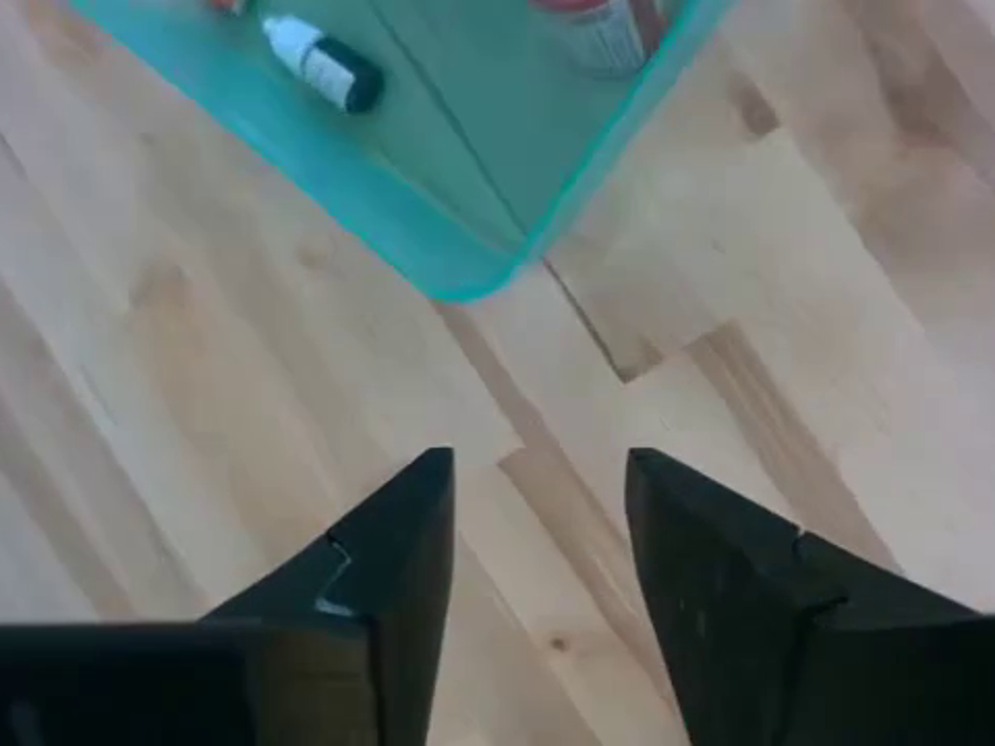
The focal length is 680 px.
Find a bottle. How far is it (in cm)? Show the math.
Location: (324, 63)
Opposite edges: (305, 81), (335, 39)
Span in the image = sqrt((335 - 305)^2 + (81 - 39)^2) = 52 px
Real span: about 1.8 cm
Depth = focal length * real span / span in the image = 680 * 1.8 / 52 = 23.5 cm
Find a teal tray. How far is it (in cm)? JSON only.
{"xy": [455, 175], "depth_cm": 24.4}
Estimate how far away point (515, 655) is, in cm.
27.1
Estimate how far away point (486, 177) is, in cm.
24.1
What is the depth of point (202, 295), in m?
0.288
